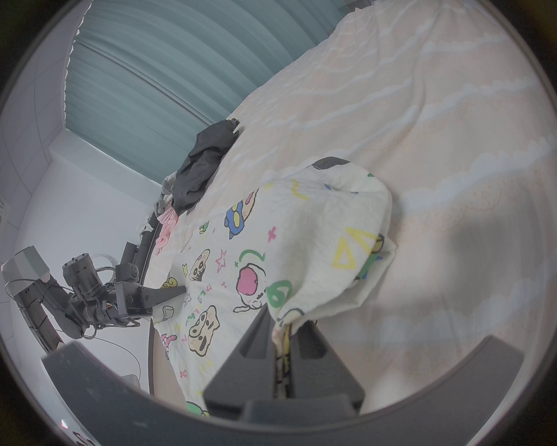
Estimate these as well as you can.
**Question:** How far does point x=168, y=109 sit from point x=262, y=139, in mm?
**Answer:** 1758 millimeters

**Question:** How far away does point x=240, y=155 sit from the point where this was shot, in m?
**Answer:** 0.331 meters

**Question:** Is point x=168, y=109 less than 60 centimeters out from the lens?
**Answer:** no

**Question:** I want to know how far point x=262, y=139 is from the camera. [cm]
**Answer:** 27.0 centimeters

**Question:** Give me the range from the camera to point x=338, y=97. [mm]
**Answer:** 168 millimeters

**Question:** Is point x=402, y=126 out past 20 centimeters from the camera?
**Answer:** no

